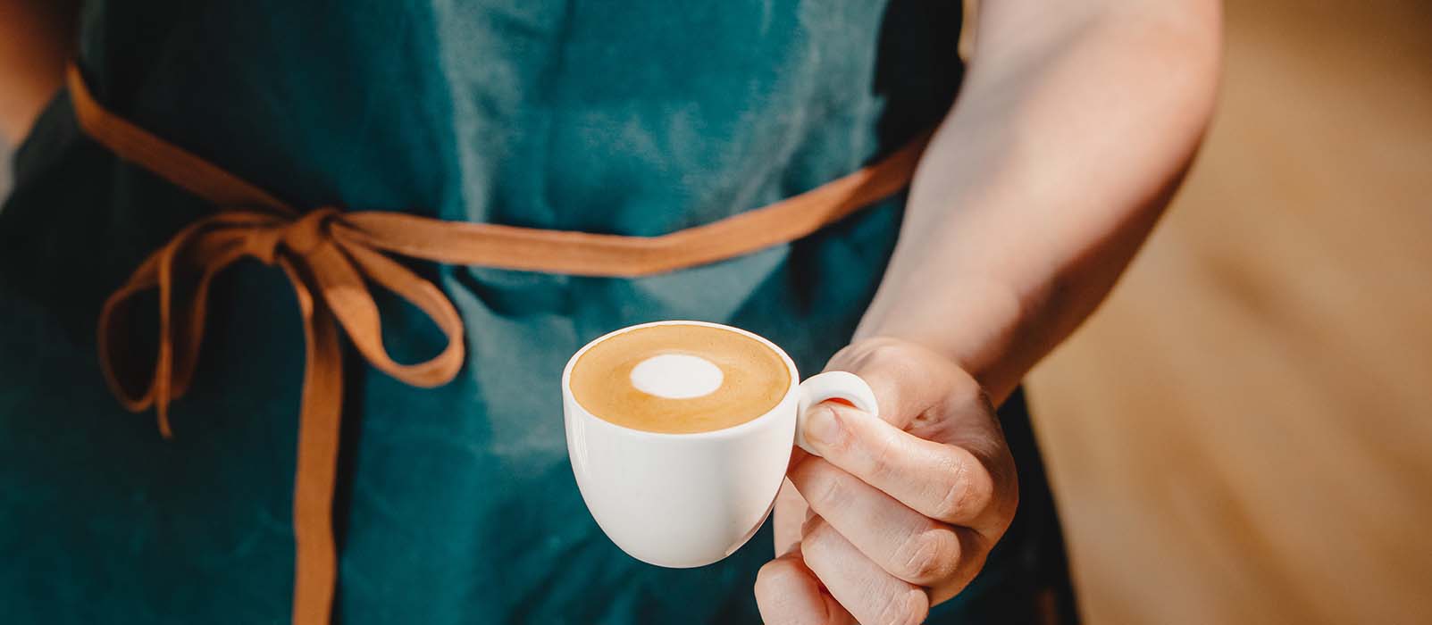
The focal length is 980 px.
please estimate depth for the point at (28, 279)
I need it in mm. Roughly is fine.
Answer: 583
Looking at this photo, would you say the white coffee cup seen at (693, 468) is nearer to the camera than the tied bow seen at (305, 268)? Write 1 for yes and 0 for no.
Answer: 1
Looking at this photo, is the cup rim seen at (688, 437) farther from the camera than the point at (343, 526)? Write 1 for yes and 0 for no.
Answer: 0
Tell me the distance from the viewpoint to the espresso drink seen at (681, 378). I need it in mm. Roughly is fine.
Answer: 355
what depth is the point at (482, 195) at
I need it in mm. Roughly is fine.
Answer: 509
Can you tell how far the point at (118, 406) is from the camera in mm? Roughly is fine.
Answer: 567
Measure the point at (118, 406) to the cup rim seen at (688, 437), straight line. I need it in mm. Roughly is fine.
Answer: 415
